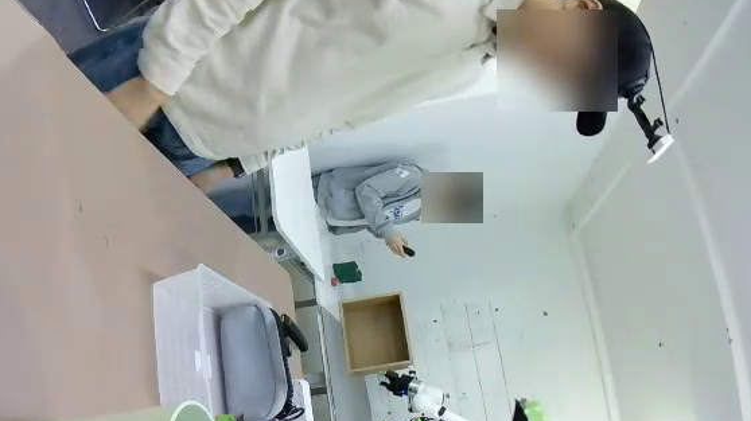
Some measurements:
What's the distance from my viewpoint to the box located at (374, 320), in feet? 7.8
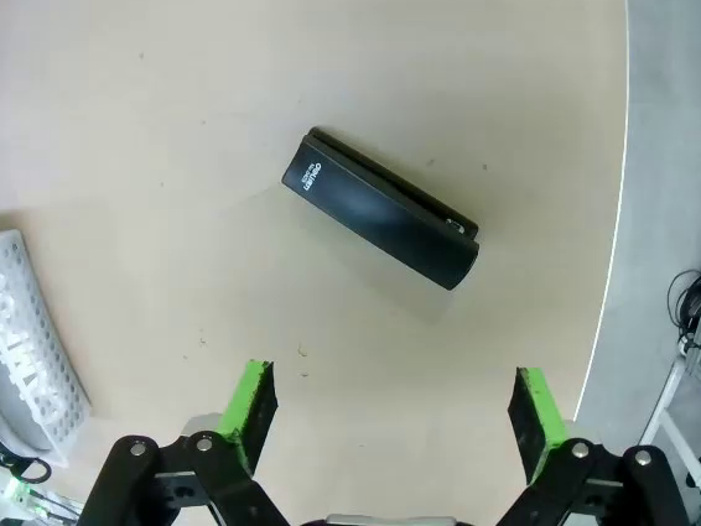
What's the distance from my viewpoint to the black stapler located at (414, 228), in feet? 0.8
